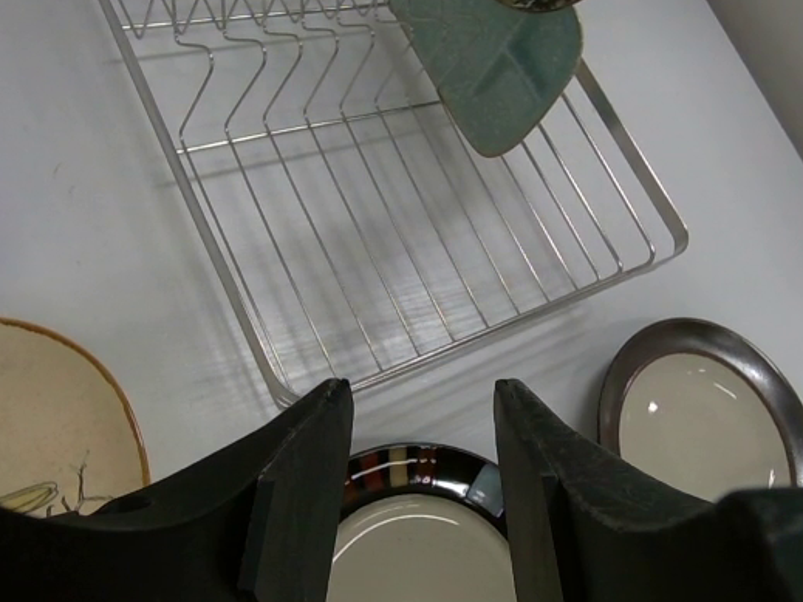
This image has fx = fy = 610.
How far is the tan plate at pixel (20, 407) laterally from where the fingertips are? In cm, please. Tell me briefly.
About 22.9 cm left, I think.
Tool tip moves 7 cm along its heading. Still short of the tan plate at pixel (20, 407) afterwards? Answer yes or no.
yes
